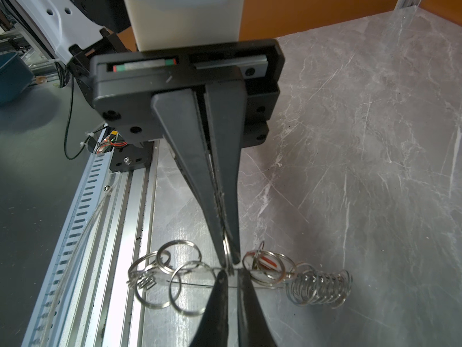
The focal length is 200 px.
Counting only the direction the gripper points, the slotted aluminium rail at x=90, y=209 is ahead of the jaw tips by 18cm.
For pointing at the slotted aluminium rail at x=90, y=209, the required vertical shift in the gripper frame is down.
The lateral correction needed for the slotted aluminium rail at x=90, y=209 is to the left.
